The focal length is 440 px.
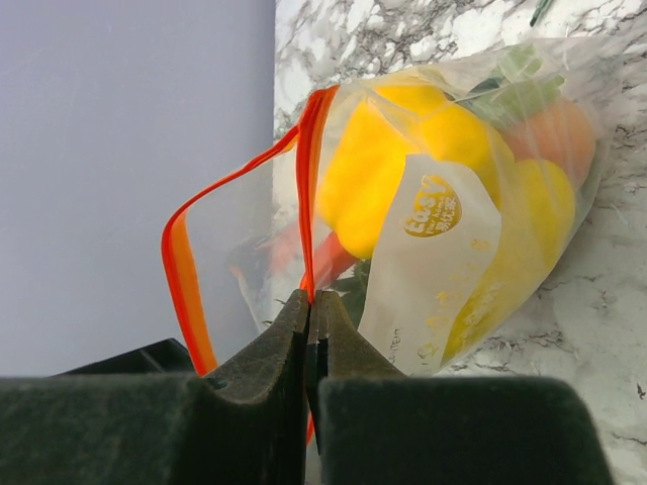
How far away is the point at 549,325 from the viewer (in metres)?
0.303

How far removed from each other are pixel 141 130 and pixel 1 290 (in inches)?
11.96

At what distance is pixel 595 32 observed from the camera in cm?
27.5

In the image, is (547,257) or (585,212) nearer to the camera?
(547,257)

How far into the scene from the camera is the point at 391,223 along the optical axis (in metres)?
0.162

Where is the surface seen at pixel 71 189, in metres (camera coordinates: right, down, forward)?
(-0.374, -0.079, 0.656)

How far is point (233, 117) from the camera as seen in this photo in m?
0.768

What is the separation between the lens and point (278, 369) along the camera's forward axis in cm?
8.1

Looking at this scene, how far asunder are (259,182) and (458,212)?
0.651 metres

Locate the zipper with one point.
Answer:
[307,202]

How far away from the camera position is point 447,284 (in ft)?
0.587

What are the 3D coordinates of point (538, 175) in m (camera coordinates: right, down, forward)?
(0.105, -0.033, 0.211)

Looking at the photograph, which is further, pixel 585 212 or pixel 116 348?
pixel 116 348

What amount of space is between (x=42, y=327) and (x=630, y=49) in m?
0.748

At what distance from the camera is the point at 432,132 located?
0.555ft

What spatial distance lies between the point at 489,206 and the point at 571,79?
18.0 cm

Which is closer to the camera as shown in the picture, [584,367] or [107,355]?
[584,367]

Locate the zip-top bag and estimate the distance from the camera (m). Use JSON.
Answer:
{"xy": [430, 264], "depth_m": 0.172}

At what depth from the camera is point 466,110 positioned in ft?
0.570
